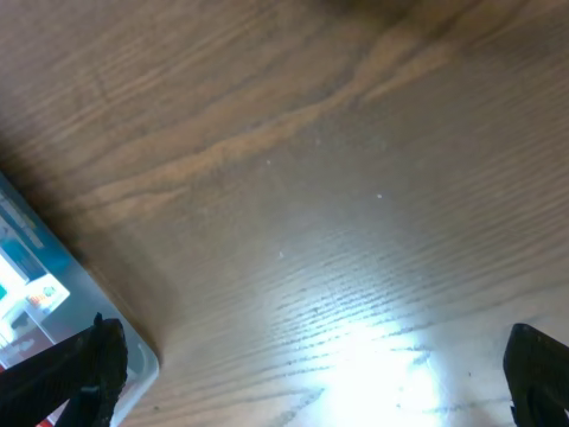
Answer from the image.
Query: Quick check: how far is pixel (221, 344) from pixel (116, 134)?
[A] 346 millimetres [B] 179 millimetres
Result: [B]
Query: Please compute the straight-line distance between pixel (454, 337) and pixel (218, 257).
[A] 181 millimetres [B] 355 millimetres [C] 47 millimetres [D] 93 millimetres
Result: [A]
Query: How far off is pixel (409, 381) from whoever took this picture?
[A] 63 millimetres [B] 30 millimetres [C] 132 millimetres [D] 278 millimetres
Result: [D]
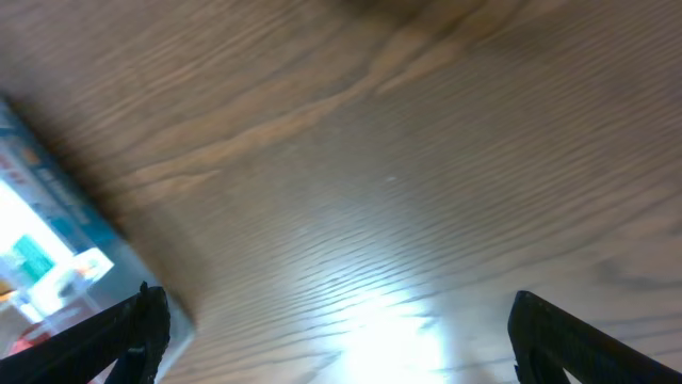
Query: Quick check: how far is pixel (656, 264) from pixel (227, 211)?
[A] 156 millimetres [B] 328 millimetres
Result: [B]
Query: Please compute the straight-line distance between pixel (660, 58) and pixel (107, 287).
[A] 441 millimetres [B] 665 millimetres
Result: [A]
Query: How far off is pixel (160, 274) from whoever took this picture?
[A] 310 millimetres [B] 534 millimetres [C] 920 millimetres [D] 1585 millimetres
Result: [A]
